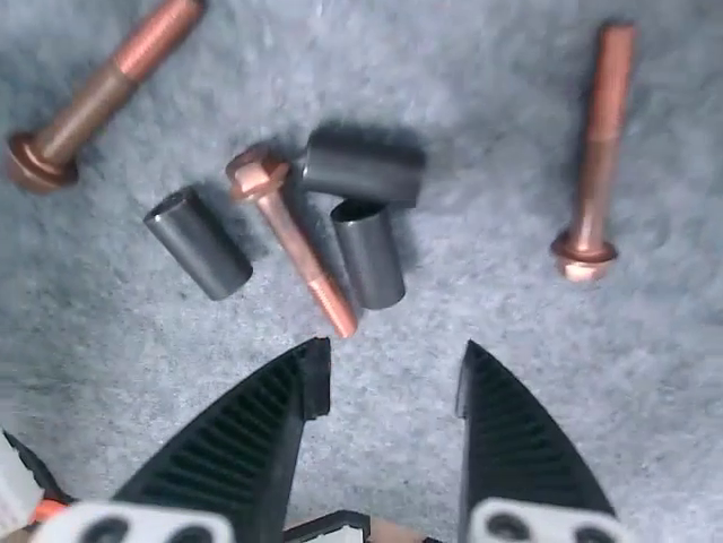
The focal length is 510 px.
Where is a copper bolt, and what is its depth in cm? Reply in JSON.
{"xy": [583, 253], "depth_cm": 16.0}
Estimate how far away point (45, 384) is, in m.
0.21
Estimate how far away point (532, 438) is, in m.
0.09
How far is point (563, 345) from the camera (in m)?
0.20
